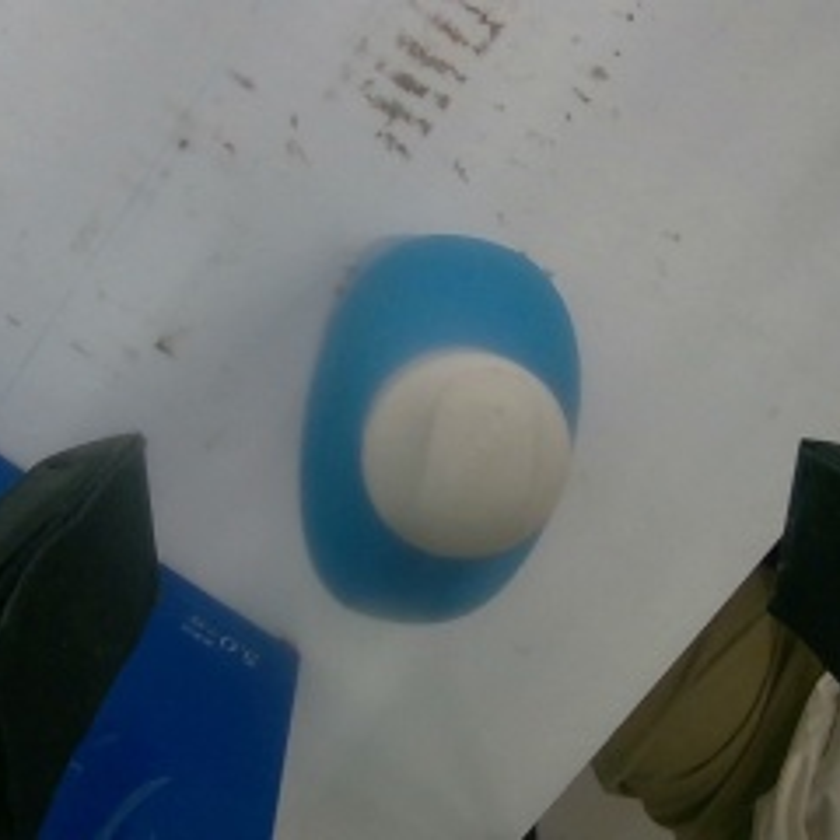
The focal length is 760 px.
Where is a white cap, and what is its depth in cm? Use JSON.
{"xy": [467, 446], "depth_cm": 11.0}
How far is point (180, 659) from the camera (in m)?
0.26
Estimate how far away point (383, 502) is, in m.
0.12
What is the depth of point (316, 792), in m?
0.34
